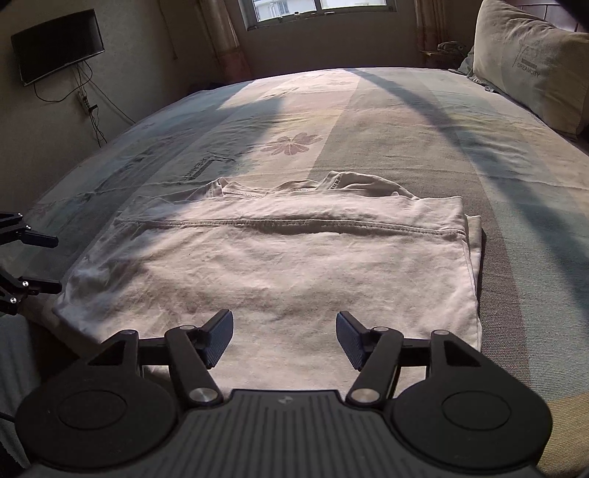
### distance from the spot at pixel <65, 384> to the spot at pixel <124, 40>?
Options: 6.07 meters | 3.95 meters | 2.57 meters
2.57 meters

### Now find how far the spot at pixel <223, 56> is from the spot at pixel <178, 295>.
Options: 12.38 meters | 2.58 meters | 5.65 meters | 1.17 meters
2.58 meters

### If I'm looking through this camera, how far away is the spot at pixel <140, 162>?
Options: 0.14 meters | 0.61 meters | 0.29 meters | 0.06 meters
0.61 meters

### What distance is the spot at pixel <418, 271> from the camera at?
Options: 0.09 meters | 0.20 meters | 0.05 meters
0.20 meters

